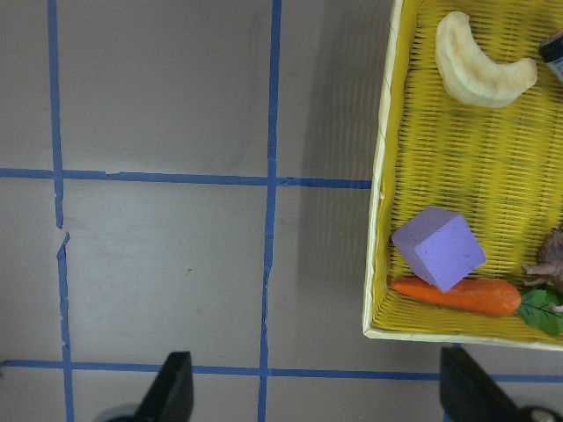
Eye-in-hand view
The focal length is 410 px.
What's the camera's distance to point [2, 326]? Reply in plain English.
About 20.2 inches from the camera.
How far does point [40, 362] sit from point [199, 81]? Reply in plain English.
Roughly 16.1 inches in a straight line.
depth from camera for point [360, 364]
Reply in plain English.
20.6 inches.
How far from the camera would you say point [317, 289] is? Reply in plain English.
Maybe 19.9 inches.
